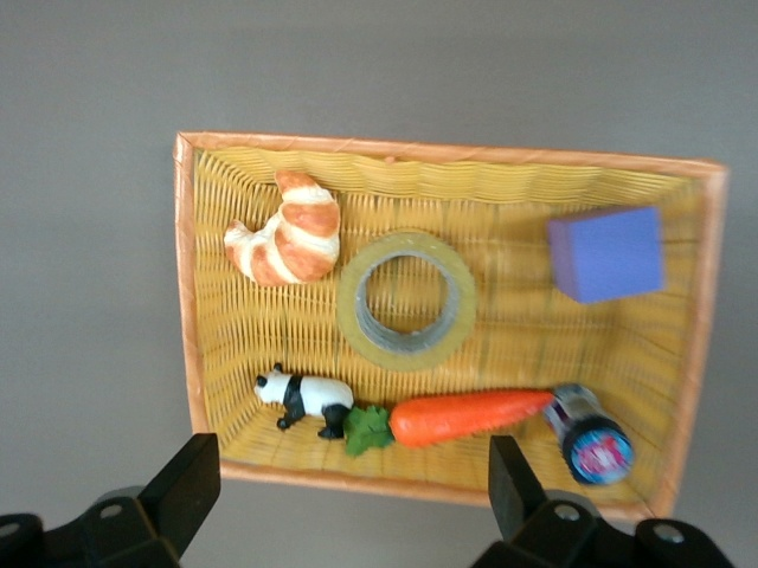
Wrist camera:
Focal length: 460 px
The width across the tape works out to 0.108 m.
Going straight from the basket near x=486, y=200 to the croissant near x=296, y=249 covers 0.161 m.
